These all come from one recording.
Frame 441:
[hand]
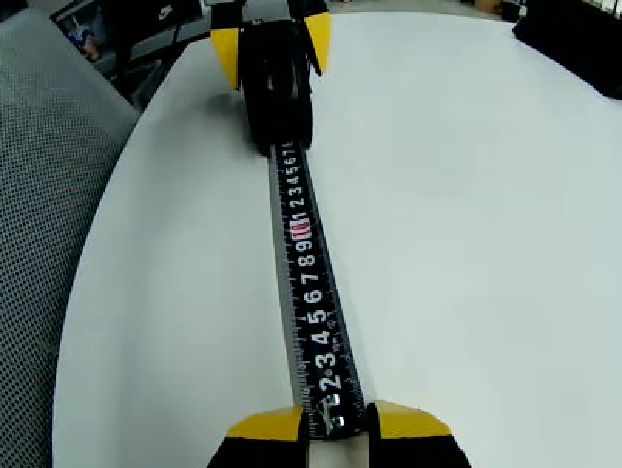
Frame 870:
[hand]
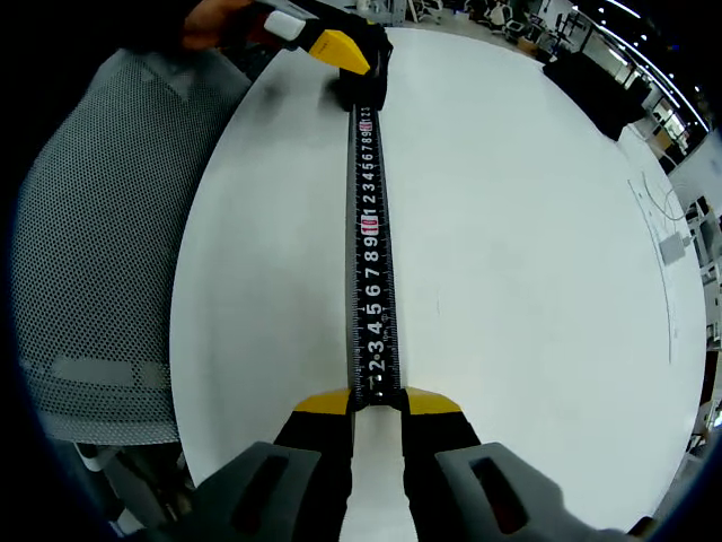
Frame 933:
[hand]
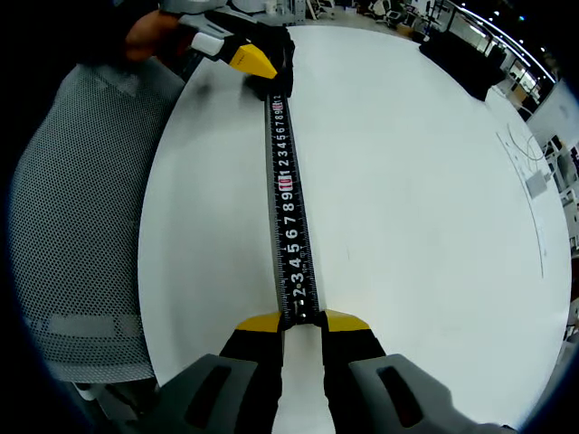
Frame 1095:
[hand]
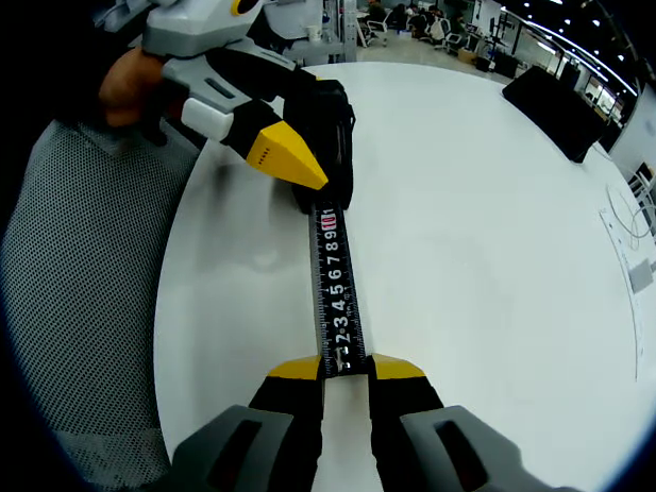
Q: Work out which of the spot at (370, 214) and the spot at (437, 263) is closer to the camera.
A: The spot at (437, 263).
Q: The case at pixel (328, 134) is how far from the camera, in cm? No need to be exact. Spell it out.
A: Thirteen centimetres.
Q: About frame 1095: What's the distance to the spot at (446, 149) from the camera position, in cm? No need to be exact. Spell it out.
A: Twenty centimetres.
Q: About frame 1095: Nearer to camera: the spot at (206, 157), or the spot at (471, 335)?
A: The spot at (471, 335).
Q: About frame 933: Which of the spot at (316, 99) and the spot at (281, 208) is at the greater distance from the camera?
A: The spot at (316, 99).
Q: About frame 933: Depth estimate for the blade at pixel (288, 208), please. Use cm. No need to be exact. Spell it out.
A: Fourteen centimetres.
